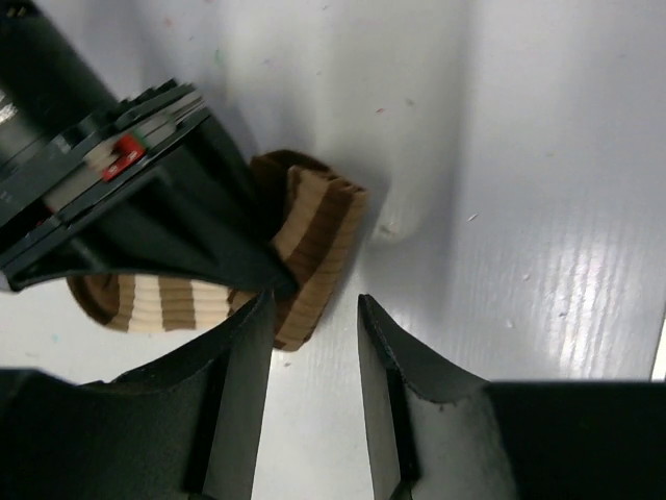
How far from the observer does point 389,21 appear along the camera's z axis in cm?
18.3

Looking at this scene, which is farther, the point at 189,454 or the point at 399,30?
the point at 399,30

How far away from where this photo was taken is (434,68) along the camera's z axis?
0.179m

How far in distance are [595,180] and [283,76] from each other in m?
0.149

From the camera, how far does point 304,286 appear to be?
182mm

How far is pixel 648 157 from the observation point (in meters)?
0.155

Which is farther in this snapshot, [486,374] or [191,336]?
[191,336]

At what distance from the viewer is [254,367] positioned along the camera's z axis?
0.366 feet

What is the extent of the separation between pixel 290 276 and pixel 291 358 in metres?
0.068

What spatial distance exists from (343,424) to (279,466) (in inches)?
2.10

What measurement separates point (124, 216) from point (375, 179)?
0.110 meters

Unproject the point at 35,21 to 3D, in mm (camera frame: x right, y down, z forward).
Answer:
(-106, -83, 145)

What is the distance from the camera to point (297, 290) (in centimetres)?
18.1

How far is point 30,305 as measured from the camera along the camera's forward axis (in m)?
0.301

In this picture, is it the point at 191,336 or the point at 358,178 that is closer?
the point at 358,178

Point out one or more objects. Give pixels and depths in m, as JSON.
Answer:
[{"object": "sock", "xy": [316, 229], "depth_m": 0.172}]

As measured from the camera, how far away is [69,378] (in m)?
0.296

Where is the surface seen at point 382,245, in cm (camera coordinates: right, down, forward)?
(2.5, -0.4, 19.8)
